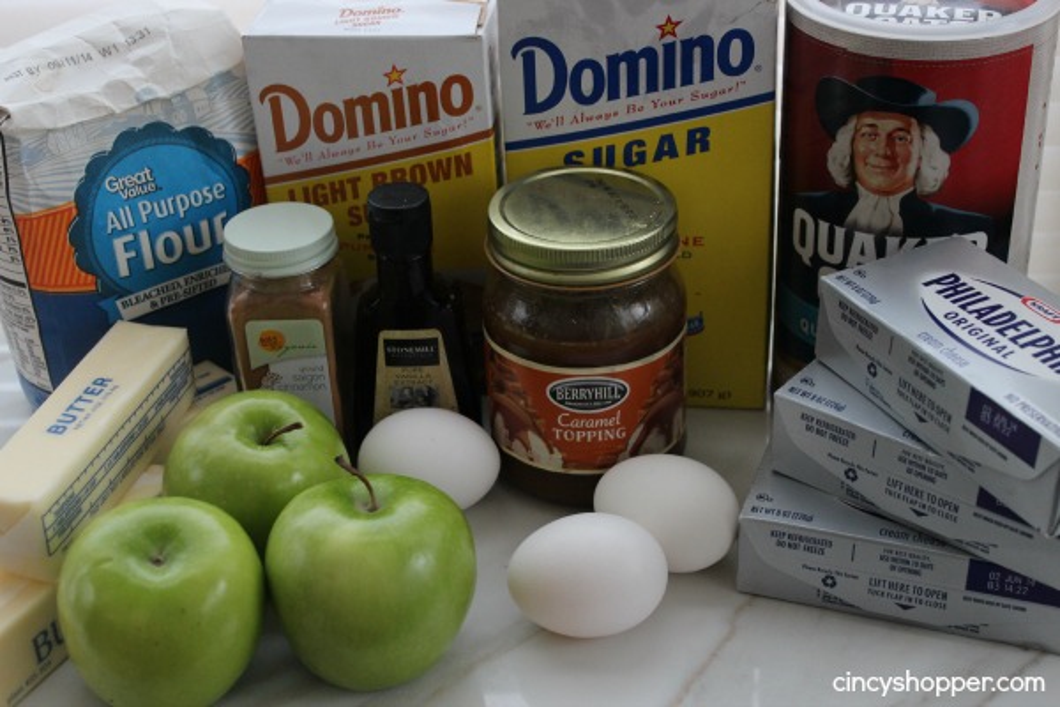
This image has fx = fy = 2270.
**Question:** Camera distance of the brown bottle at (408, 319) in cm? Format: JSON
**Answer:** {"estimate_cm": 89.4}

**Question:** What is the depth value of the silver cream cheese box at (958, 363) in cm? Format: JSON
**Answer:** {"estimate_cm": 78.4}

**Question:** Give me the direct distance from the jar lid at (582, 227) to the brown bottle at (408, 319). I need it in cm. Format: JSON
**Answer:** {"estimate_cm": 8.6}

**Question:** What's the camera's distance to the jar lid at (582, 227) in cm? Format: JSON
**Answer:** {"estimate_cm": 85.1}

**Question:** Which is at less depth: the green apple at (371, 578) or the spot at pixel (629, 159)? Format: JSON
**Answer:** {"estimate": "green apple at (371, 578)"}

